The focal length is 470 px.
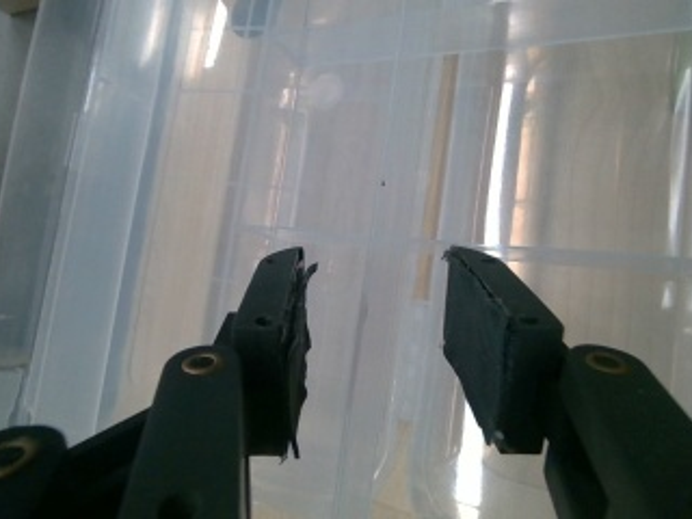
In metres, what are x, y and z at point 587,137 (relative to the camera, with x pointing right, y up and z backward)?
(0.141, 0.072, -0.278)

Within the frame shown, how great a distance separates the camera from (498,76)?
11.97 inches

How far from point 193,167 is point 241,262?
100 millimetres

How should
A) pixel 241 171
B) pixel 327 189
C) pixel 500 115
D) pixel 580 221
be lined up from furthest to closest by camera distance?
pixel 241 171 > pixel 327 189 > pixel 500 115 > pixel 580 221

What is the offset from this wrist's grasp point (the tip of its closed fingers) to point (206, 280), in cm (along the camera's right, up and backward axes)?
(-11.8, -0.9, -26.1)

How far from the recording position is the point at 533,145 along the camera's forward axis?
290mm

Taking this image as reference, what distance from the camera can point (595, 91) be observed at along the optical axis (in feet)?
0.917

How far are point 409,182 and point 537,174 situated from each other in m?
0.079

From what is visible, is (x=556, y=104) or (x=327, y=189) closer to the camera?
(x=556, y=104)

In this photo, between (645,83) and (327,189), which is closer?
(645,83)

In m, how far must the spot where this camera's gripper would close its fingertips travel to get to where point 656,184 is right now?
0.226

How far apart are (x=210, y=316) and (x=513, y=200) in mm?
238

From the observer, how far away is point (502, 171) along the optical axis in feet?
0.969

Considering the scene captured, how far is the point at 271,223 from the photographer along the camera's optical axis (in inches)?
14.03

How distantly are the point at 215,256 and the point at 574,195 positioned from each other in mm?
259

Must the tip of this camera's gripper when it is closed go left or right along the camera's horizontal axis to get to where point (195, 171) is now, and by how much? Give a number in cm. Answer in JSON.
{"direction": "left", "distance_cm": 13.4}

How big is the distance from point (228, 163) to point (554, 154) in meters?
0.242

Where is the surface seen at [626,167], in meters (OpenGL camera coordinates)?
(0.157, 0.052, -0.268)

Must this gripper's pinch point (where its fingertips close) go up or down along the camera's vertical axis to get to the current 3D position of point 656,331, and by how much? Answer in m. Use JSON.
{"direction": "down", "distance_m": 0.031}

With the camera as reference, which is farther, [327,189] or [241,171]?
[241,171]

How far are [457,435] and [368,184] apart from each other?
172mm

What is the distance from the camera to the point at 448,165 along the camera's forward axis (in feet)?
1.011

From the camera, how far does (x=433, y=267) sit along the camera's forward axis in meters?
0.303

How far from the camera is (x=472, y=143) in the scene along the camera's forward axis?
30.5 cm

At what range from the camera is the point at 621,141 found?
0.888 feet

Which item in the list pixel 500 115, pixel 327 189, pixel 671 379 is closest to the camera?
pixel 671 379

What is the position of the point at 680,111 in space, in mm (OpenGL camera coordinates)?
(182, 81, -260)
